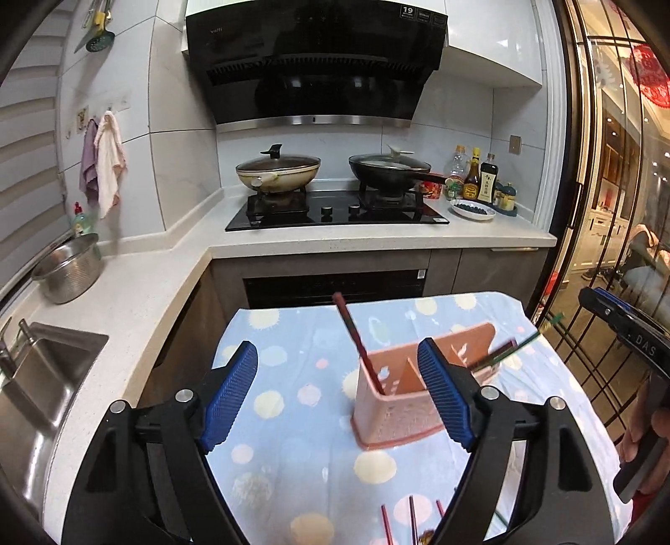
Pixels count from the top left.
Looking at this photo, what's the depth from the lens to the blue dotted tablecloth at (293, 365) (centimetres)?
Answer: 41.1 centimetres.
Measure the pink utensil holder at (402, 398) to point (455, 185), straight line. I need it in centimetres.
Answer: 117.9 centimetres.
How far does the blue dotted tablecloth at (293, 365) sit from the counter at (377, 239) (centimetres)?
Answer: 45.0 centimetres.
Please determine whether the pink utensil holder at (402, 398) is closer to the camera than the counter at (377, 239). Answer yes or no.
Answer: Yes.
